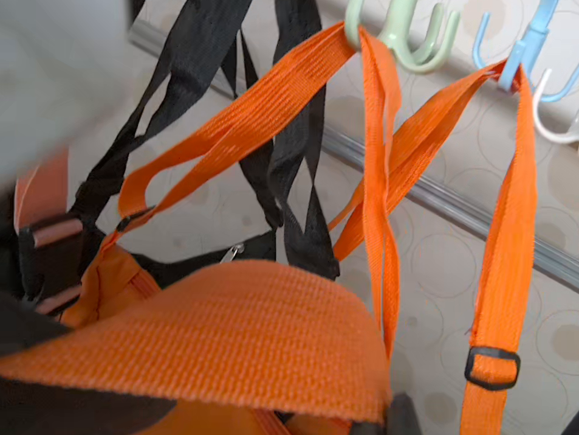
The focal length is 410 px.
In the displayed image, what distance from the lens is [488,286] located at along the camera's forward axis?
21.8 centimetres

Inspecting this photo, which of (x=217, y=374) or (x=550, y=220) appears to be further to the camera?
(x=550, y=220)

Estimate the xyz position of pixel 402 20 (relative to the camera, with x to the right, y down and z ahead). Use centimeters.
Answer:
(6.6, -10.8, 22.5)

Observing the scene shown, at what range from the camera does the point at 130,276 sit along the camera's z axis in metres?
0.359

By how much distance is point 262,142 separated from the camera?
28.1 centimetres

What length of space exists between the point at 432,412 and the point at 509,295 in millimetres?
579

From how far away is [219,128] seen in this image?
0.277m

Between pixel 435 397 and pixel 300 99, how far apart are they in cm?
62.1

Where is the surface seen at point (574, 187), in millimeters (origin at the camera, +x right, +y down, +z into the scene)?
(403, -39, 505)

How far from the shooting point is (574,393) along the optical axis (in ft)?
1.917

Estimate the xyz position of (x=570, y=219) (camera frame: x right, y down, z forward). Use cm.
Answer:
(40.6, 0.5, 51.9)

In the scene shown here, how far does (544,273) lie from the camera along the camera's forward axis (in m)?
0.547

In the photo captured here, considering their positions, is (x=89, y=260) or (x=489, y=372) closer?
(x=489, y=372)

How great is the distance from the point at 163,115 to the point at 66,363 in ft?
0.747

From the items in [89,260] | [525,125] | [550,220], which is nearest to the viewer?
[525,125]

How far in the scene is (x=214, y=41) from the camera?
10.51 inches

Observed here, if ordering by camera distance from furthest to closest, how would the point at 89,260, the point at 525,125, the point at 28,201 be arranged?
the point at 89,260, the point at 28,201, the point at 525,125

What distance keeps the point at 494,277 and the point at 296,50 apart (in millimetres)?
168

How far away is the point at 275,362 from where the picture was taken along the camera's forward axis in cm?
9.4

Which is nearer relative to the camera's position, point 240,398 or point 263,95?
point 240,398

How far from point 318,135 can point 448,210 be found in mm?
368

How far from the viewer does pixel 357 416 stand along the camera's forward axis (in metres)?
0.086

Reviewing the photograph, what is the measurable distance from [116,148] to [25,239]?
0.237ft
